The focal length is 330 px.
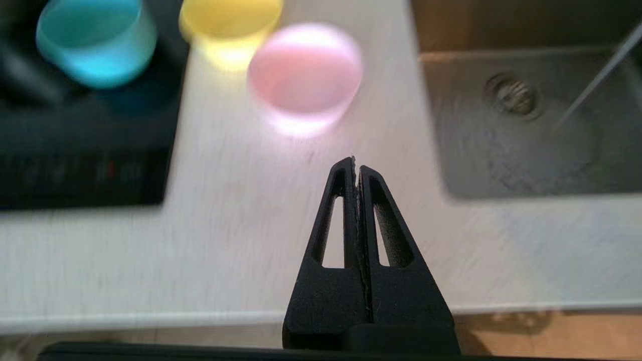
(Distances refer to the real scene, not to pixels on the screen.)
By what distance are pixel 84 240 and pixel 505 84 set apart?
2.367ft

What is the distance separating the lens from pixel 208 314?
0.292m

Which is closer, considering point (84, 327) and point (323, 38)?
point (84, 327)

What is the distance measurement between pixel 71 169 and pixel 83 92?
110mm

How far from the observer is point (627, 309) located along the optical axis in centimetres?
29.1

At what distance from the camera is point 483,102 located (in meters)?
0.621

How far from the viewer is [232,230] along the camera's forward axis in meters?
0.321

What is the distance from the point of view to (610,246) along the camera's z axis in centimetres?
30.0

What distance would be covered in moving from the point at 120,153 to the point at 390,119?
0.304 m

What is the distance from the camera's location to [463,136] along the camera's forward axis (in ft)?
1.941

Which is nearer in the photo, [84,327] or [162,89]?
[84,327]

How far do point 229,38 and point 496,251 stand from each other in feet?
1.296

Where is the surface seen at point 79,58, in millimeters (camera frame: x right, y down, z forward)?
(-268, -139, 358)

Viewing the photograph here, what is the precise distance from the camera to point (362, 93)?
38.2 centimetres

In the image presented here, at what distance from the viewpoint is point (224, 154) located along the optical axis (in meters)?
0.356

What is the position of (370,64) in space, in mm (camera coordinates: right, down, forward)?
(59, -147, 400)

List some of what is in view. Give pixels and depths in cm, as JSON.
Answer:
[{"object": "pink bowl", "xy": [305, 69], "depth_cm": 39.6}]

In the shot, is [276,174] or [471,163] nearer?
[276,174]
